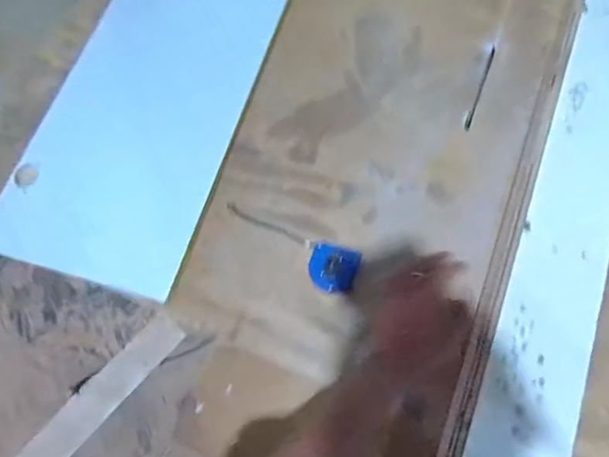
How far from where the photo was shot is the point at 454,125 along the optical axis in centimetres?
70.2

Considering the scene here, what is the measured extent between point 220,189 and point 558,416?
539mm

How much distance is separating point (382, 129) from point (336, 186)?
118 millimetres

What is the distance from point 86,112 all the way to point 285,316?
47.3 cm

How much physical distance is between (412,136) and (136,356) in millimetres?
1153

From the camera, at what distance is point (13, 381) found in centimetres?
146.2

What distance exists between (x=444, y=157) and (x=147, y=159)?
509 mm

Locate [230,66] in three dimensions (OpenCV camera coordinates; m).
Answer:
(-0.146, -0.325, 0.912)

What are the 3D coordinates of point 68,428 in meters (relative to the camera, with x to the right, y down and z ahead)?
(-0.692, 0.589, 1.401)

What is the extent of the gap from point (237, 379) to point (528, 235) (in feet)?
1.445

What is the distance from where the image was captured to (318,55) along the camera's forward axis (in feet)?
2.356

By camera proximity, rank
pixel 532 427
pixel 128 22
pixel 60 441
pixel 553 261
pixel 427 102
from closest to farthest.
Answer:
1. pixel 532 427
2. pixel 553 261
3. pixel 427 102
4. pixel 128 22
5. pixel 60 441

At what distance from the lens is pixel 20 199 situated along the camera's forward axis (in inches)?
26.34

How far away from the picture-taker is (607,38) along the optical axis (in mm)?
711

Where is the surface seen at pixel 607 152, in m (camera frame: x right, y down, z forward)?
(0.447, -0.112, 0.641)

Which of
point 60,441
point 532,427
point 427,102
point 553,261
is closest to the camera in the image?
point 532,427

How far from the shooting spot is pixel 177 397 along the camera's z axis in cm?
147.6

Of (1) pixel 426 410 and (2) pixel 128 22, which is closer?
(1) pixel 426 410

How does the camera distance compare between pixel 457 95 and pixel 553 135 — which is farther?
pixel 457 95

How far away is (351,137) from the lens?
27.47 inches

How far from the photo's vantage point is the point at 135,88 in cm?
81.6

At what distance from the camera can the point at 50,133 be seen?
72.0 centimetres

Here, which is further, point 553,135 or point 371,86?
point 371,86
